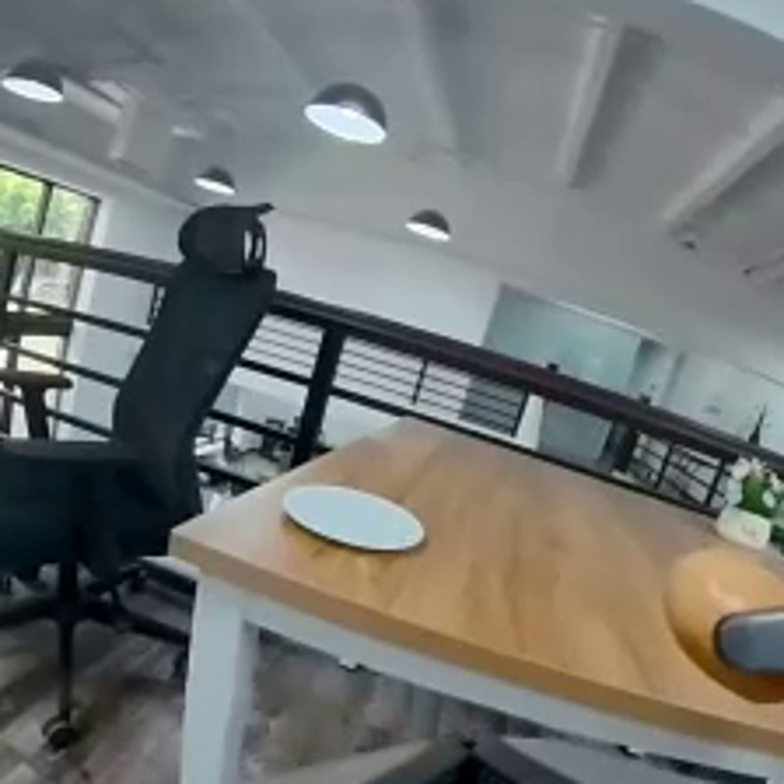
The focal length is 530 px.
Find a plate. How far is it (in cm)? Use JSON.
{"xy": [351, 512], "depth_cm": 57.9}
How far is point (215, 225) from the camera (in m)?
1.118
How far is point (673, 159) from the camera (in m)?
4.621
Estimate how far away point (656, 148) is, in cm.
457.1
